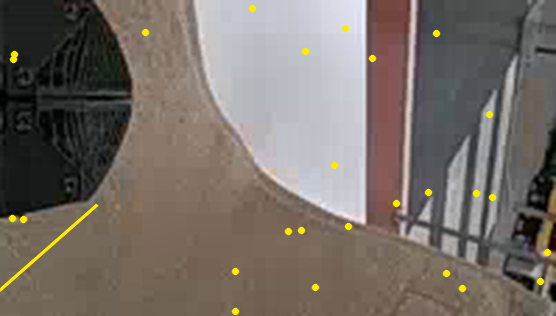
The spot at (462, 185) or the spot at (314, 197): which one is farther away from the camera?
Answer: The spot at (462, 185) is the farther one.
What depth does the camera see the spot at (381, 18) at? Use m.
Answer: Close to 2.94 m.
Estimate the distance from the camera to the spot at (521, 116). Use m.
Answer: Somewhere near 7.08 m.
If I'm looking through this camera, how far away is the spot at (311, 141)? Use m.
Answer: Roughly 0.49 m from the viewpoint.
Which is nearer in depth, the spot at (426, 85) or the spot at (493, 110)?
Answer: the spot at (426, 85)
